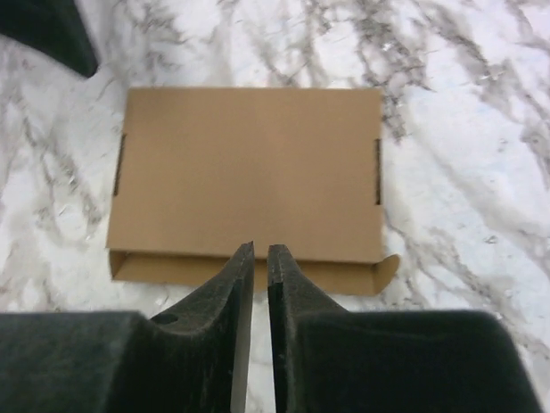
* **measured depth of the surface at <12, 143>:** 32 centimeters.
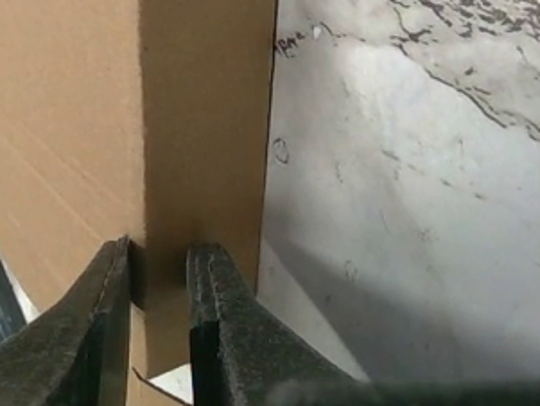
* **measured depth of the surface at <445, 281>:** 12 centimeters.
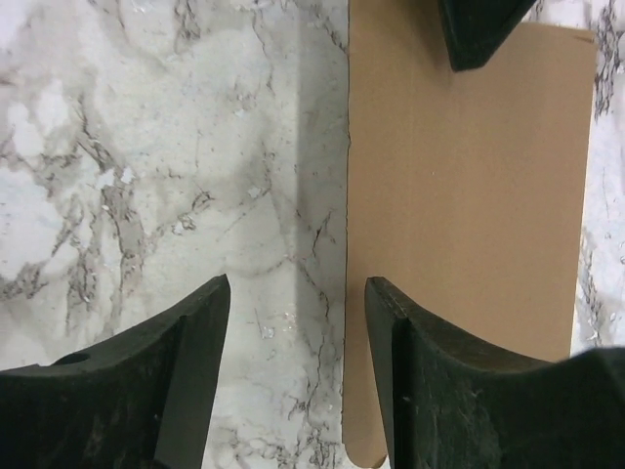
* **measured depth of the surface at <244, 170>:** 22 centimeters.
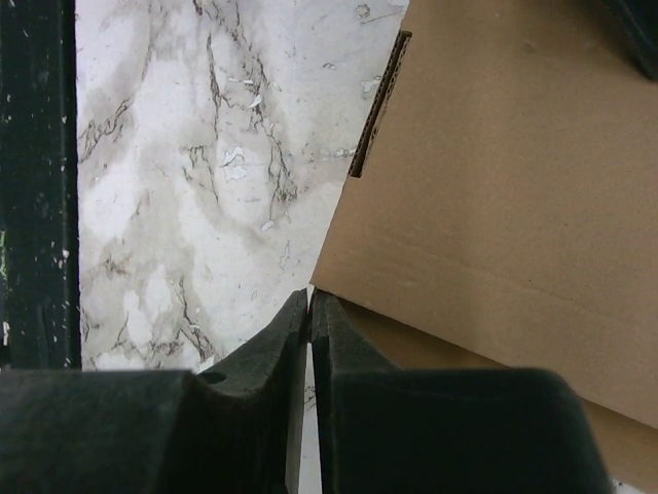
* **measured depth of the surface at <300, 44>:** 17 centimeters.
